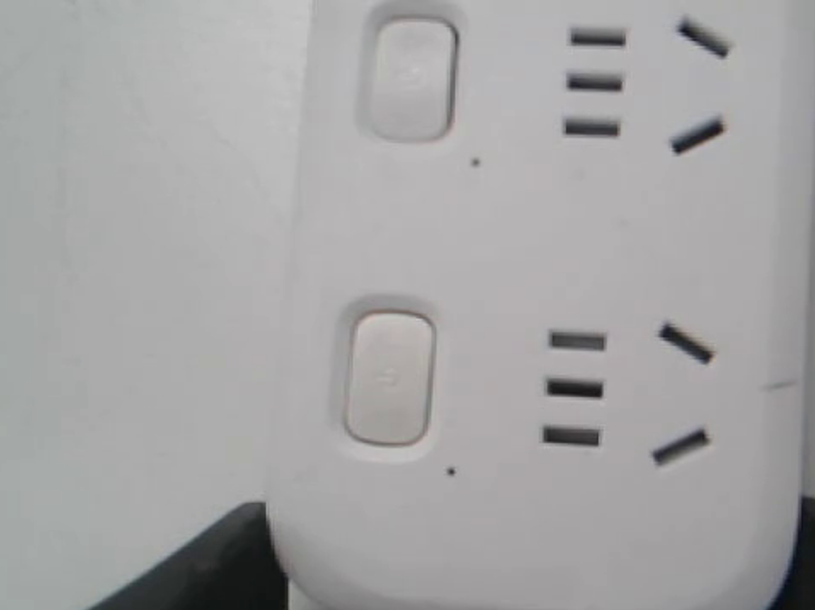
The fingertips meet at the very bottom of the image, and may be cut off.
Find the distance between the switch @ column 416, row 50 and the camera. Use inches. Just the number. 4.7
Side offset from my fingertips to the switch @ column 416, row 50? Use inches. Just the number. Use signs: + is right. -0.6
As viewed from the wrist camera, by how much is the switch @ column 416, row 50 above or below the gripper's line? Use inches. Just the number. Positive means up. 2.9
